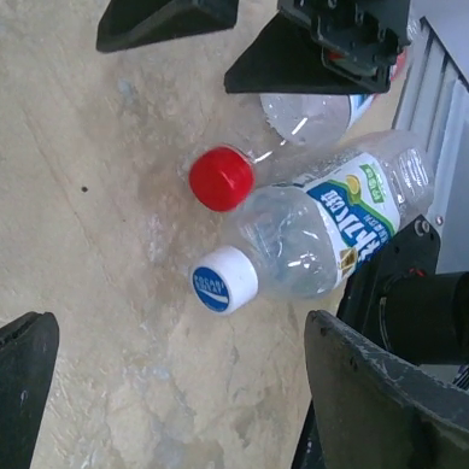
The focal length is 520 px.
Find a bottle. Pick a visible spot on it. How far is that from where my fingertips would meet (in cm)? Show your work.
Where the fingertips would meet: pixel (179, 321), depth: about 14.8 cm
Bottle: pixel (305, 230), depth: about 27.2 cm
Forward = object depth - fingertip depth = 27.2 - 14.8 = 12.4 cm
Right of the fingertips: about 6.0 cm
Down from the fingertips: about -2.7 cm
Total distance = sqrt(forward^2 + right^2 + down^2) = sqrt(12.4^2 + 6.0^2 + (-2.7)^2) = 14.0 cm
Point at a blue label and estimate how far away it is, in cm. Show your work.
Location: (210, 286)
Opposite edges: (194, 272), (228, 306)
Apparent size = sqrt((228 - 194)^2 + (306 - 272)^2) = 48 px
True size: about 2.4 cm
Distance from the camera = focal length * true size / apparent size = 520 * 2.4 / 48 = 26.0 cm
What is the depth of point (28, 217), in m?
0.237
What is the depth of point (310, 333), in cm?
14.1
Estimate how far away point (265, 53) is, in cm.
27.1
